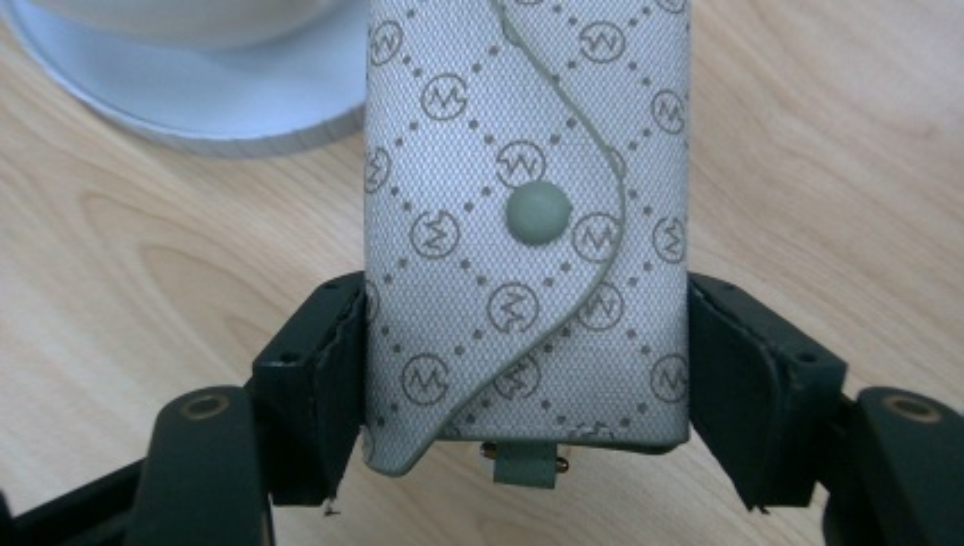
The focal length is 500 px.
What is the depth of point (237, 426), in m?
0.06
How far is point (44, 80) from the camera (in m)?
0.18
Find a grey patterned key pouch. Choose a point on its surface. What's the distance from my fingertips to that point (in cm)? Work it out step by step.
Where the fingertips would meet: pixel (519, 310), depth ~ 11.2 cm
Grey patterned key pouch: pixel (526, 121), depth ~ 7.4 cm
Ahead = object depth - fingertip depth = 7.4 - 11.2 = -3.8 cm
Right of the fingertips ~ -0.2 cm
Down from the fingertips ~ -3.1 cm
Straight-line distance = sqrt(ahead**2 + right**2 + down**2) = sqrt((-3.8)**2 + (-0.2)**2 + (-3.1)**2) = 4.9 cm
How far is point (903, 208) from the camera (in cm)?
19.2
